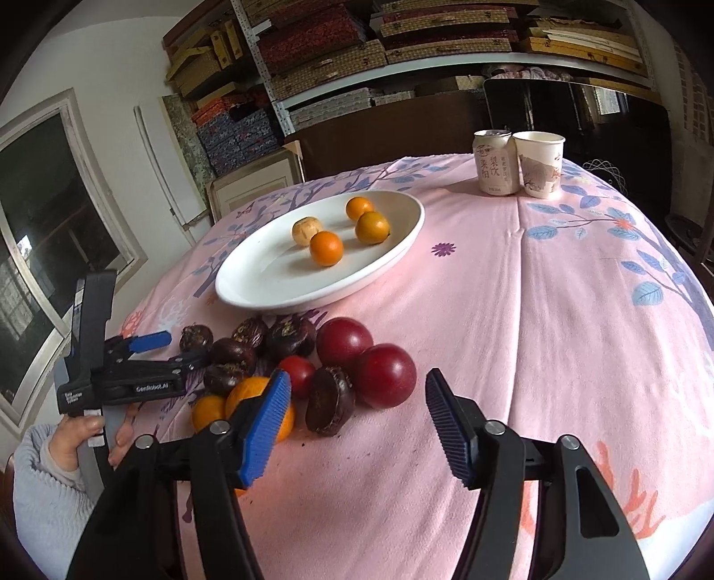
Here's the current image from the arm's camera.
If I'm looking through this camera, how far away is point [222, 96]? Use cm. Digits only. 110.9
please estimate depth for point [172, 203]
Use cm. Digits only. 119.4
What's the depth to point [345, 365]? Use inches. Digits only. 6.8
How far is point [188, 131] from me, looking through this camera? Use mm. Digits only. 1172
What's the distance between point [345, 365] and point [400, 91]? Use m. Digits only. 1.253
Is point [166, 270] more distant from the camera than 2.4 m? no
